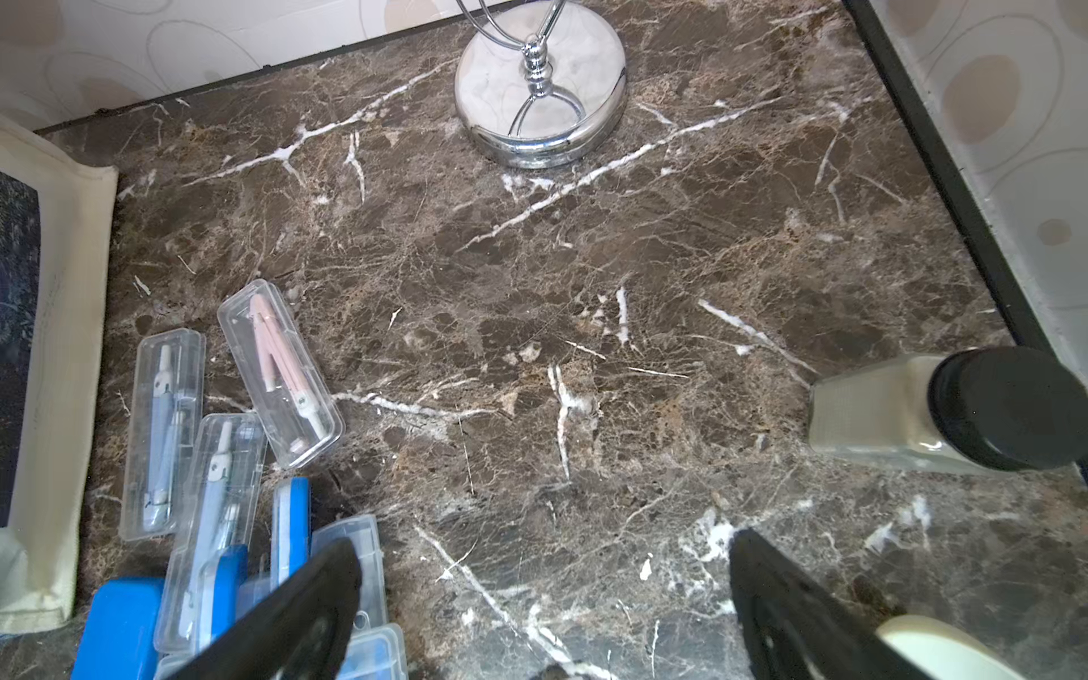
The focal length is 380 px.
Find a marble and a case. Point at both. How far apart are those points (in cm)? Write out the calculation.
Marble: pixel (591, 324), depth: about 27.1 cm
Case: pixel (168, 386), depth: about 28.7 cm
Gap across the image: about 32.0 cm
Depth gap = 28.7 - 27.1 = 1.6 cm
Distance = sqrt(gap across the image^2 + depth gap^2) = sqrt(32.0^2 + 1.6^2) = 32.0 cm
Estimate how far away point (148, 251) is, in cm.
33.6
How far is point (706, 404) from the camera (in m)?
0.249
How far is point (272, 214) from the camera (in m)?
0.330
